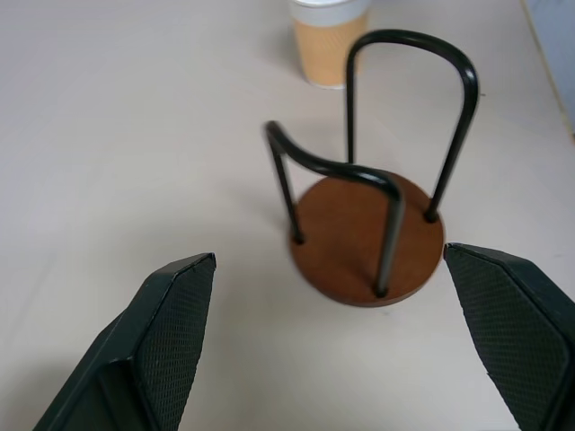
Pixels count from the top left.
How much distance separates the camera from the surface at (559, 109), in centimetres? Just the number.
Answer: 28.5
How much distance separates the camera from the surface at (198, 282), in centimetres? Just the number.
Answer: 9.1
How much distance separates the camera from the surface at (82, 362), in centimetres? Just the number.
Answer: 6.0
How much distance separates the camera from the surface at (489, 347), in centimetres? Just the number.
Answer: 8.2
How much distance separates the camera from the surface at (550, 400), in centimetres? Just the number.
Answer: 6.3
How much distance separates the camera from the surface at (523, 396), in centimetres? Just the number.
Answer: 7.0
